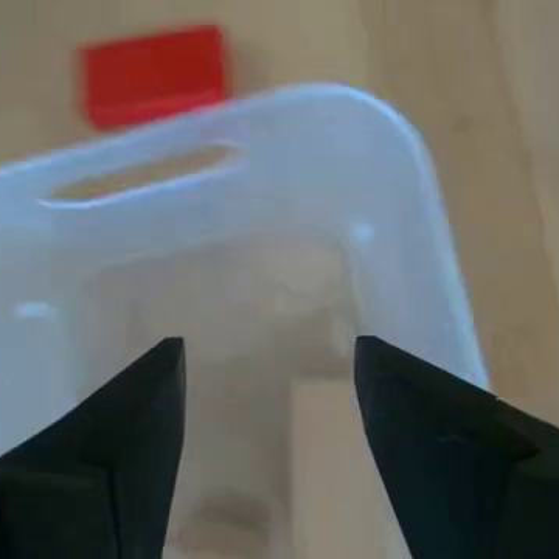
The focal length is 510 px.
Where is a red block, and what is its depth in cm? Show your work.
Pixel: (154, 76)
Opposite edges: (83, 90), (224, 65)
Apparent size = √((224 − 83)² + (90 − 65)²) = 143 px
Real size ≈ 5.9 cm
Depth = focal length × real size ÷ apparent size = 510 × 5.9 ÷ 143 = 21.0 cm
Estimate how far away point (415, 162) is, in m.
0.127
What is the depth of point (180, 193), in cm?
16.7
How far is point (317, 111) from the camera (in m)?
0.129
